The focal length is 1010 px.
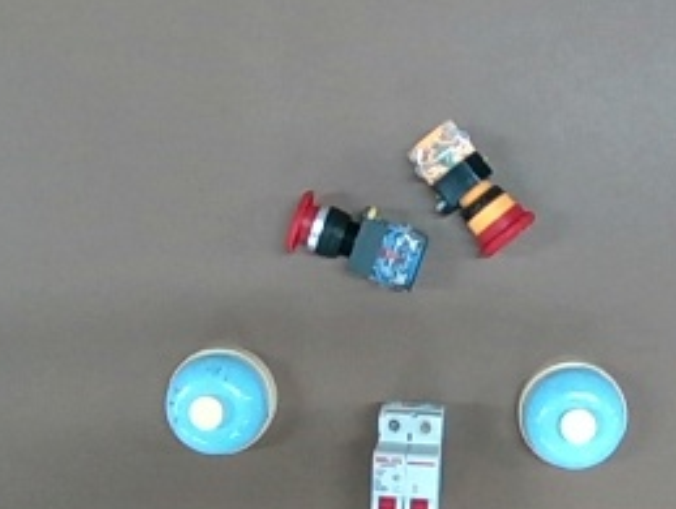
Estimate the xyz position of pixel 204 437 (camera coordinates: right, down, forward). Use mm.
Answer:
(-74, 104, 587)

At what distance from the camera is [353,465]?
0.62m

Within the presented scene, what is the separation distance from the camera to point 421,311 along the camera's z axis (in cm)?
60.5

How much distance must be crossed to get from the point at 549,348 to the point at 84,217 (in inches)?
11.43

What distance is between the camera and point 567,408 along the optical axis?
0.56 meters

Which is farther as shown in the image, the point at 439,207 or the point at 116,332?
the point at 116,332

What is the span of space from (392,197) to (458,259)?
0.05m

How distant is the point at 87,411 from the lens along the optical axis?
63.9 cm

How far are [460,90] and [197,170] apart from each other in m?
0.17

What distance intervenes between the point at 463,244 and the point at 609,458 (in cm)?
15.6

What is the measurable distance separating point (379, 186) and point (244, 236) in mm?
87

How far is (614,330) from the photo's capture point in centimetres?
58.8

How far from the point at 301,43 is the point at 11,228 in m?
0.21

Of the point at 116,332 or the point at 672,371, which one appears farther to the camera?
the point at 116,332

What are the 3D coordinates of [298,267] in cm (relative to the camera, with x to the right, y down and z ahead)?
(-2.2, 0.8, 61.3)

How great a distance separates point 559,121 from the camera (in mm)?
584

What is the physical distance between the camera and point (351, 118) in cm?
60.2

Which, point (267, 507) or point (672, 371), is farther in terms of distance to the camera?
point (267, 507)

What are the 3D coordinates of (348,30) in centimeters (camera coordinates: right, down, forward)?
(0.7, -13.2, 59.8)

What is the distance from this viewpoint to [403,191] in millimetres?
601

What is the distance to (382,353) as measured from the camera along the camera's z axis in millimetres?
610
